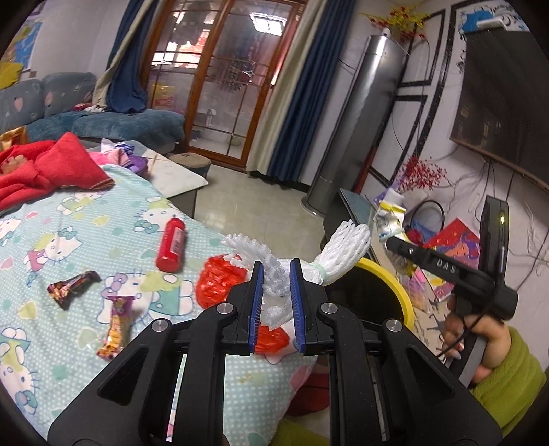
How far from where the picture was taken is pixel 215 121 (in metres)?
2.184

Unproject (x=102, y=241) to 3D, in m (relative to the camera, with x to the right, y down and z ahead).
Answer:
(-0.269, 0.036, 0.247)

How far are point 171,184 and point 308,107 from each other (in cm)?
150.9

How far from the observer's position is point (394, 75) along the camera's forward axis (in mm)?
1318

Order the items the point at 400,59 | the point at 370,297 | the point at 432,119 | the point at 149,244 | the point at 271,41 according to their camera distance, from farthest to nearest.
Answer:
the point at 271,41 > the point at 400,59 > the point at 432,119 > the point at 370,297 > the point at 149,244

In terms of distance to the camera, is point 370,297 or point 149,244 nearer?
point 149,244

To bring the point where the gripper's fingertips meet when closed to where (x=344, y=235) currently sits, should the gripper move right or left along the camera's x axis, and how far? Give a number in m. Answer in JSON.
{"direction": "right", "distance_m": 0.058}

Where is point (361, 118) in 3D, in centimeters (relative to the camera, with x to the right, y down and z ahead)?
(71.0, -81.9, 149.1)

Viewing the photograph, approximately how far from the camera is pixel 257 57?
181.5 cm

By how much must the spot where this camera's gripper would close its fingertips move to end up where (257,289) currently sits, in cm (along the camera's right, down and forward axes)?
(-0.8, -0.2, -3.7)

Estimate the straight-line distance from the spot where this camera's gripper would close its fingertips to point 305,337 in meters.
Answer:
0.065

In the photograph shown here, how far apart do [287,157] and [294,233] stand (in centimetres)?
80.6

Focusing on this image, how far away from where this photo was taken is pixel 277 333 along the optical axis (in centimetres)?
18.0

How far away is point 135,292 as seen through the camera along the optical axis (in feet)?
0.687

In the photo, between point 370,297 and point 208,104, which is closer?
point 370,297

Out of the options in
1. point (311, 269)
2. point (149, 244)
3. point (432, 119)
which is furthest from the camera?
point (432, 119)

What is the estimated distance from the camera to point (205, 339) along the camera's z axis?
2.33 inches

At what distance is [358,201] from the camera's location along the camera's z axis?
1.224 meters

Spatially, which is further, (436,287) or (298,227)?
(298,227)

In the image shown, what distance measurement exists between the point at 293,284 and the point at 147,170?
2.662ft

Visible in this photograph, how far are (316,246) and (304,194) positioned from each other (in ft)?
2.846

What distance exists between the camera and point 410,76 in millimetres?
1242

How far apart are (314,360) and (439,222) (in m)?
0.993

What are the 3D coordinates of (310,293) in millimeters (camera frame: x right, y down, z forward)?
(17, 34, 92)

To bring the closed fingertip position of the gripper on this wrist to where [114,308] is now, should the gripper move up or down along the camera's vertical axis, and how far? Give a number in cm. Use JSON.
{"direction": "down", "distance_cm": 6.0}

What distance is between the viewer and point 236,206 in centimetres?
161.4

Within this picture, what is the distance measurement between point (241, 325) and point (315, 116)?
6.706ft
